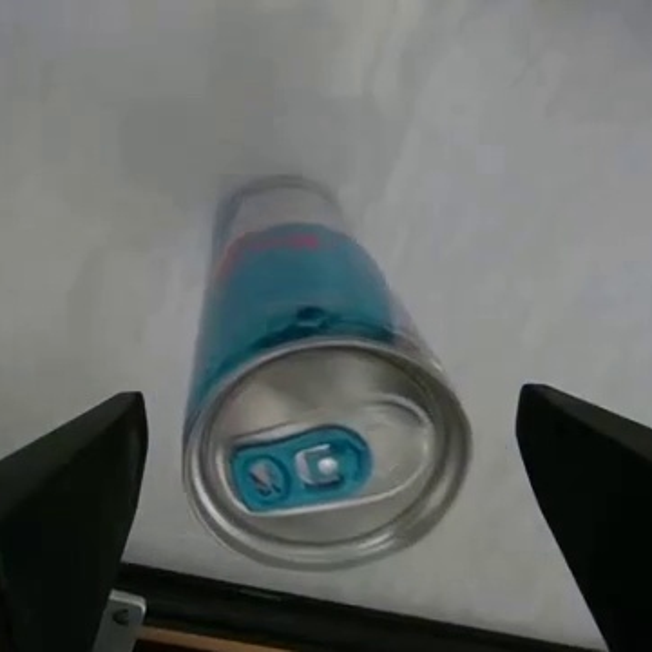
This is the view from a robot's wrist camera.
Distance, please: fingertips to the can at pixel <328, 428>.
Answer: 0.2 inches
